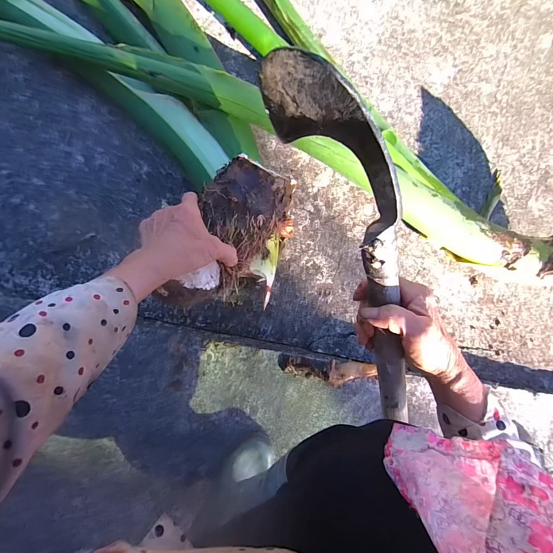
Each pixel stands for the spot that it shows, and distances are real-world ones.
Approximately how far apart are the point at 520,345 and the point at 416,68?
0.58 m

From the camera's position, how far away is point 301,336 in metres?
0.54

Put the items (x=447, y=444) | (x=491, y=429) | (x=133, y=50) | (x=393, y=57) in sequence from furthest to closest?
(x=393, y=57)
(x=133, y=50)
(x=491, y=429)
(x=447, y=444)

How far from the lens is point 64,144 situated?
0.51 m

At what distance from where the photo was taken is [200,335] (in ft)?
1.63

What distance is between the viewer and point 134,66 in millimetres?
432

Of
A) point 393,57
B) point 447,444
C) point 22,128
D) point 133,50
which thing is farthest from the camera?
point 393,57

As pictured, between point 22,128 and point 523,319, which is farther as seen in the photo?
point 523,319

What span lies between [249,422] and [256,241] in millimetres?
320

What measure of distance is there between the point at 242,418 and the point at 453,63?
0.77 m

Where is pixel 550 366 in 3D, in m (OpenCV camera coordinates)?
(0.552, 0.181, 0.579)

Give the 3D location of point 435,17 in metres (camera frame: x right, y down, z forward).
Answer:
(0.308, -0.501, 0.565)

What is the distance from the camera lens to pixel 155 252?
0.29 metres

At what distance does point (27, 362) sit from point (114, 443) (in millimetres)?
388

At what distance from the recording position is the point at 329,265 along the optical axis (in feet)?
1.80

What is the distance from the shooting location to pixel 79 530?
0.49 meters

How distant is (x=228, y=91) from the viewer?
1.431 ft

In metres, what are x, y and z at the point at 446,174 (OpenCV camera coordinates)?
(0.326, -0.195, 0.557)

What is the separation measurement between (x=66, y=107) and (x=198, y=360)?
1.596 ft

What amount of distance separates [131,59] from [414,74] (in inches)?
19.43

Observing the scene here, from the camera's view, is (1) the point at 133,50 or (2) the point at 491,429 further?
(1) the point at 133,50

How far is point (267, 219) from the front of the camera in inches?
14.96

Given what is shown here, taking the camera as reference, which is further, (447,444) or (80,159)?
(80,159)
